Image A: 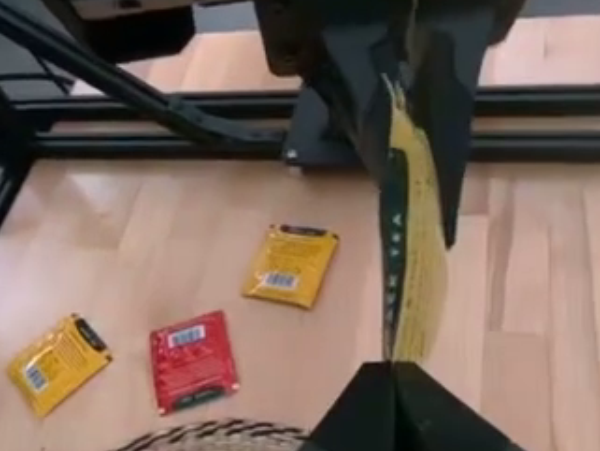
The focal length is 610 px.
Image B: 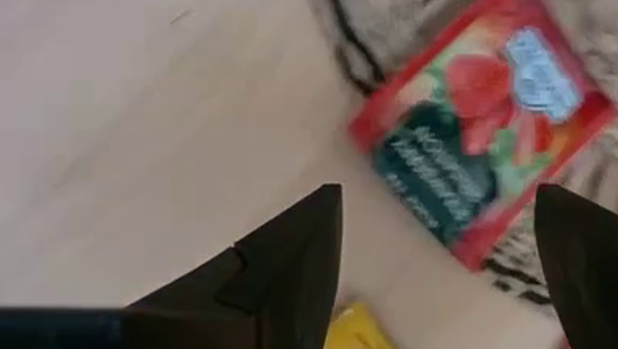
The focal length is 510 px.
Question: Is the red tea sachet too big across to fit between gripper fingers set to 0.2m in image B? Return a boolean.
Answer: False

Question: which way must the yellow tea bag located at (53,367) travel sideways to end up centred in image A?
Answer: Right

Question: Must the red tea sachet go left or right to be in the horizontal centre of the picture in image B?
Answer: Left

